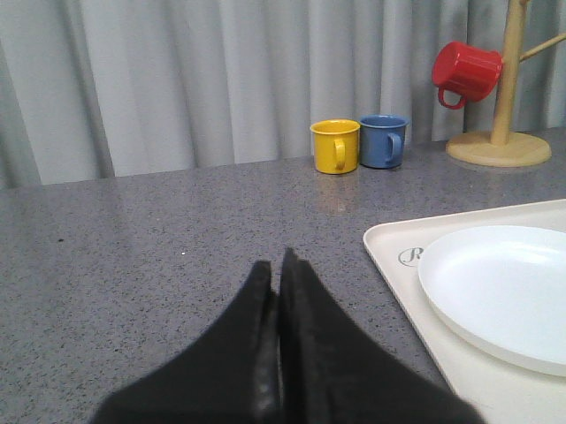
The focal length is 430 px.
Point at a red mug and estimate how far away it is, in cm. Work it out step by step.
Position in the image: (466, 71)
Opposite edges: (432, 69), (495, 85)
Span in the image = √((495 - 432)² + (85 - 69)²) = 65 px
Actual span ≈ 9.4 cm
Distance = focal length · actual span / span in the image = 430 · 9.4 / 65 = 62.2 cm
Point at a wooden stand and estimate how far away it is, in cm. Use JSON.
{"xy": [500, 147], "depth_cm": 69.4}
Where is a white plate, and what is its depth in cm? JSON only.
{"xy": [493, 280], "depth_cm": 39.3}
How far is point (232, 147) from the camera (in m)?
0.747
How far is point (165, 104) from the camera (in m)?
0.692
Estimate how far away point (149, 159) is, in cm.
72.5
